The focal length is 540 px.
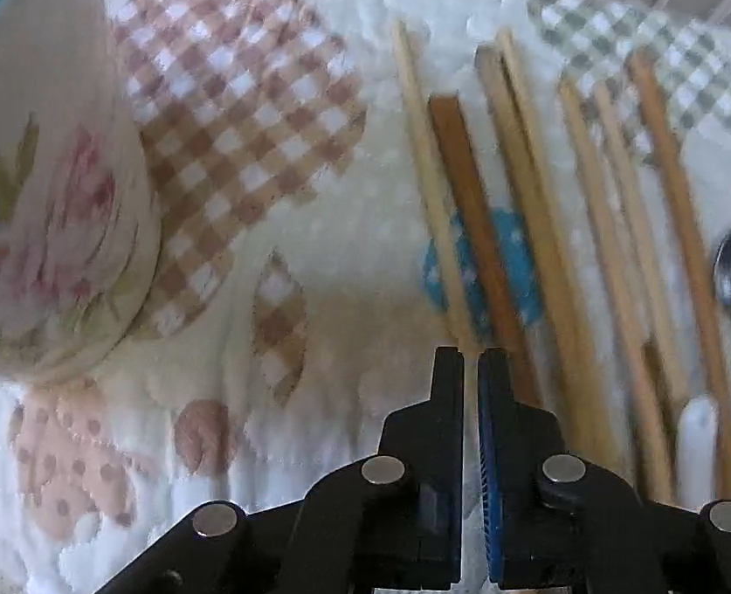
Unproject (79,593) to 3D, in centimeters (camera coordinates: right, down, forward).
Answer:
(-9.1, 9.1, 12.9)

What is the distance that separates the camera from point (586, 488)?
7.2 centimetres

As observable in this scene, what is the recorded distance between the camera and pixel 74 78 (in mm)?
79

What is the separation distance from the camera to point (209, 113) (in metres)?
0.17

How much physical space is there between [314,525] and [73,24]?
87 millimetres

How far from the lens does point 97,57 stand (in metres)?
0.09

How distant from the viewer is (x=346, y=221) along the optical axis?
16.4 centimetres

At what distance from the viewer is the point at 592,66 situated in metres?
0.18

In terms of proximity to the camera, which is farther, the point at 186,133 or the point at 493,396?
the point at 186,133

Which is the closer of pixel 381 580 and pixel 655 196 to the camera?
pixel 381 580

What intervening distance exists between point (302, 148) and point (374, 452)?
0.318 ft

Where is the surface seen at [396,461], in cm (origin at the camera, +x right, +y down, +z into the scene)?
(0.4, 2.6, 8.1)

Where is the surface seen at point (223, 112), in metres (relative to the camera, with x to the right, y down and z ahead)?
(-0.051, -0.061, 0.173)

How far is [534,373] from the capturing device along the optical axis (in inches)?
5.97

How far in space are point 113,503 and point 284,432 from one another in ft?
0.19

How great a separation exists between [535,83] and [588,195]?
0.160 ft

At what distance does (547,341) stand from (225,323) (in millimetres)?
96

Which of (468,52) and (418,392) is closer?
(418,392)

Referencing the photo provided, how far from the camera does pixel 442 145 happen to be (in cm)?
17.1

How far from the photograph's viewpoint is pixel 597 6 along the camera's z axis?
194 millimetres

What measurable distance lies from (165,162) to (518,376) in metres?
0.13

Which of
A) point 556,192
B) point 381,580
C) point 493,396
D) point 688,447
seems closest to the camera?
point 381,580

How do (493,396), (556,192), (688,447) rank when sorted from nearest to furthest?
1. (493,396)
2. (688,447)
3. (556,192)
